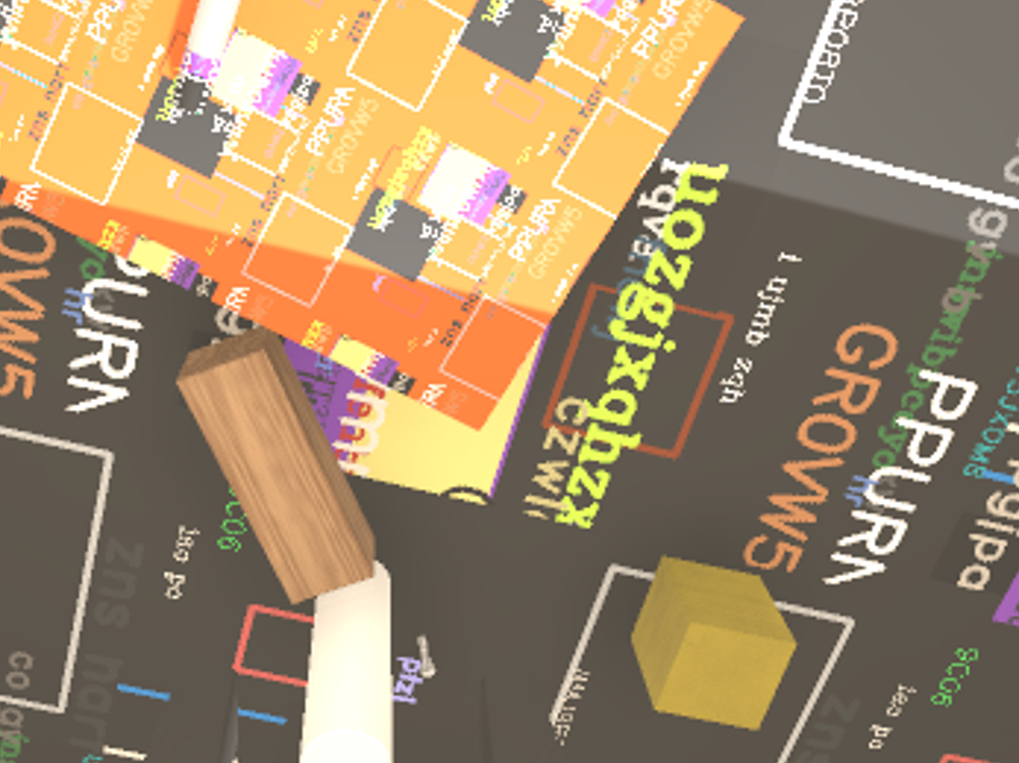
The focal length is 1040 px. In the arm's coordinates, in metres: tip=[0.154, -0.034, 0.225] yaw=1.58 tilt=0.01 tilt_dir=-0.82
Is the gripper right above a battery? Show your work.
Battery: pixel (209, 33)
Where the gripper would land: (373, 294)
Error right in the picture ≈ -0.047 m
Error up in the picture ≈ 0.079 m
Picture right, in the arm's axes = (cos(yaw), sin(yaw)) = (cos(1.58), sin(1.58)) = (-0.009, 1.000)
Picture up, in the arm's axes = (-sin(yaw), cos(yaw)) = (-1.000, -0.009)
Move = error right · picture right + error up · picture up = -0.047 · (-0.009, 1.000) + 0.079 · (-1.000, -0.009) = (-0.079, -0.048) m
New position = tip + move = (0.154, -0.034) + (-0.079, -0.048) = (0.075, -0.082) m
Length of the move = √((-0.079)² + (-0.048)²) = 0.092 m
Lined up (within 0.02 m)? 0.092 ≥ 0.02, so no
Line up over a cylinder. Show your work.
Cylinder: pixel (350, 691)
Where the gripper would land: (373, 294)
Error right in the picture ≈ -0.003 m
Error up in the picture ≈ -0.115 m
Picture right, in the arm's axes = (cos(yaw), sin(yaw)) = (cos(1.58), sin(1.58)) = (-0.009, 1.000)
Picture up, in the arm's axes = (-sin(yaw), cos(yaw)) = (-1.000, -0.009)
Move = error right · picture right + error up · picture up = -0.003 · (-0.009, 1.000) + (-0.115) · (-1.000, -0.009) = (0.115, -0.002) m
New position = tip + move = (0.154, -0.034) + (0.115, -0.002) = (0.269, -0.036) m
Length of the move = √(0.115² + (-0.002)²) = 0.115 m
Lined up already (within 0.02 m)? 0.115 ≥ 0.02, so no
